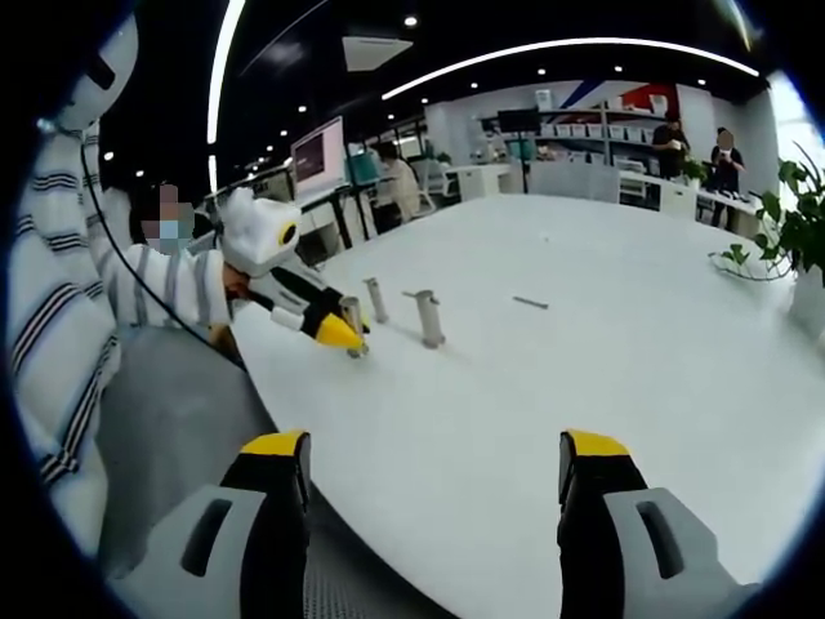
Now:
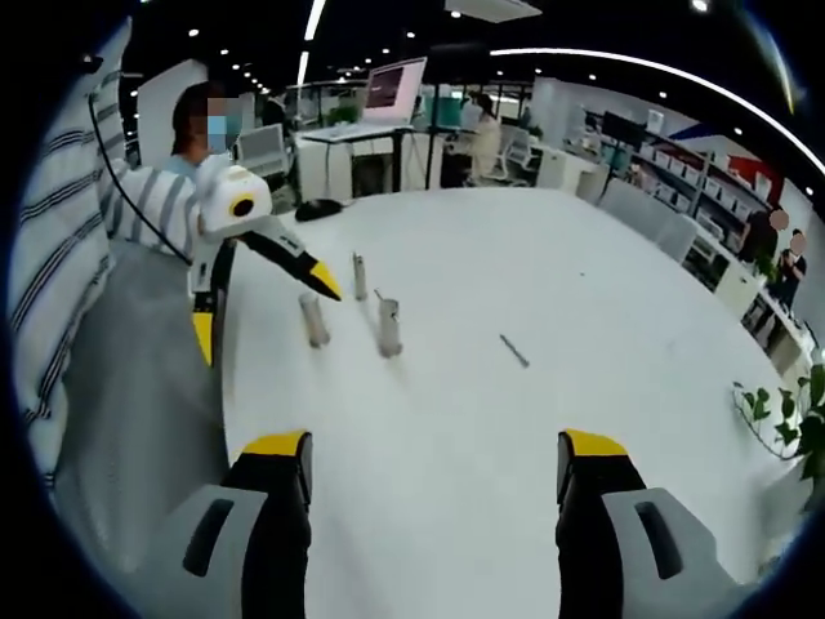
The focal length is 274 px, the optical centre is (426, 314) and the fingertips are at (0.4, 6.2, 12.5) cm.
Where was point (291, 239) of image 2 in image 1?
[313, 275]
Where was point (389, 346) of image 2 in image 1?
[434, 338]
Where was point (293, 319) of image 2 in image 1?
[332, 352]
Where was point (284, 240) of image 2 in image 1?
[308, 276]
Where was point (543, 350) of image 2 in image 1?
[552, 293]
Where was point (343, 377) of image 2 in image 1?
[405, 375]
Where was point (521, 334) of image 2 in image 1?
[528, 290]
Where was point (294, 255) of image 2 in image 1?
[320, 289]
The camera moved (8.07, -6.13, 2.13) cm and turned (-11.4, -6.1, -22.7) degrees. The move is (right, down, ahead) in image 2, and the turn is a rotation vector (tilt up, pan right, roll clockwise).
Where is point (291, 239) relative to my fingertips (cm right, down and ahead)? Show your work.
In image 1: (313, 275)
Lens distortion: too large to triangulate
Estimated depth ≈ 27.4 cm
Right of the camera ≈ -15.1 cm
Down from the camera ≈ -8.5 cm
Offset = (right, down, depth) − fingertips = (-15.1, -8.5, 27.4) − (0.4, 6.2, 12.5) = (-15.5, -14.7, 14.9) cm
Between the fingers? no
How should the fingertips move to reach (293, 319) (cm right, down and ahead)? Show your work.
In image 1: (332, 352)
Lens distortion: too large to triangulate
Estimated depth ≈ 31.6 cm
Right of the camera ≈ -16.7 cm
Down from the camera ≈ 0.6 cm
Offset = (right, down, depth) − fingertips = (-16.7, 0.6, 31.6) − (0.4, 6.2, 12.5) = (-17.1, -5.6, 19.1) cm
Between the fingers? no
